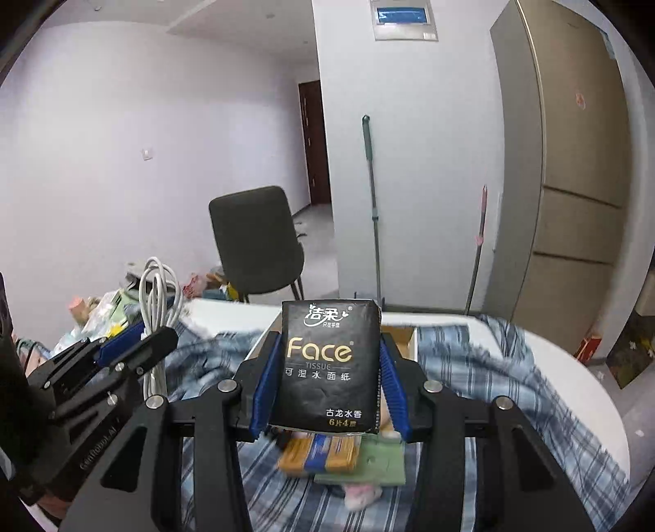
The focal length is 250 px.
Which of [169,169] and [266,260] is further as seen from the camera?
[169,169]

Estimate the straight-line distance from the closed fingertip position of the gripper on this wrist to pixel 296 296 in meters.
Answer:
1.309

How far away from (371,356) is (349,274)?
1488mm

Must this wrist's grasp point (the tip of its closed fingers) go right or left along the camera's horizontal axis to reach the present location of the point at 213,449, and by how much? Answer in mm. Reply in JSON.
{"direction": "left", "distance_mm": 32}

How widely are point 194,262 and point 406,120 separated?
193.9cm

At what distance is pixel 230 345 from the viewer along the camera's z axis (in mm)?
399

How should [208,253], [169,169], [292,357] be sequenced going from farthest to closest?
1. [208,253]
2. [169,169]
3. [292,357]

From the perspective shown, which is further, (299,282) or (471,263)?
(299,282)

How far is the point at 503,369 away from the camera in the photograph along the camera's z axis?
278mm

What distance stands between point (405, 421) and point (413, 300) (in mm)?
1556

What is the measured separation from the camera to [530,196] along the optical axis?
27.39 inches

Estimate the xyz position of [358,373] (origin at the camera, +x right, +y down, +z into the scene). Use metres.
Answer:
(0.014, 0.043, 0.101)

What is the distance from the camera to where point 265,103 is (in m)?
2.592

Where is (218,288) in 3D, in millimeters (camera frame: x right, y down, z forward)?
(-872, 121, 1910)

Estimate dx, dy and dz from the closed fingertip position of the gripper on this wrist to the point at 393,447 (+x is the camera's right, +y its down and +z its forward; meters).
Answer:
(0.081, 0.176, 0.115)

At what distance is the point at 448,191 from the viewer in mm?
1148

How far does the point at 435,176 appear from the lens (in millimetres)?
1135

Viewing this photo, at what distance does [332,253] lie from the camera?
260.6 cm

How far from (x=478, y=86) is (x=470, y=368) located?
1293 mm

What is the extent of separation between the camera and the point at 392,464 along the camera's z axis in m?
0.215

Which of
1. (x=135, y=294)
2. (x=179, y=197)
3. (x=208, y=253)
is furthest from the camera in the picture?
(x=208, y=253)

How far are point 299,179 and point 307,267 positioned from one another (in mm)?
1998

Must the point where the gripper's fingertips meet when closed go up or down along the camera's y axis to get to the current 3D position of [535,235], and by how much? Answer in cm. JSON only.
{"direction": "up", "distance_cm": 17.7}

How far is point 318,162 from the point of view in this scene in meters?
3.831

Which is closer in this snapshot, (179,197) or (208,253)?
(179,197)

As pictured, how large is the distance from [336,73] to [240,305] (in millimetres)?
1233

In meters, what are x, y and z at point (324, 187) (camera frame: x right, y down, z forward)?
(-0.033, -1.421, 4.010)
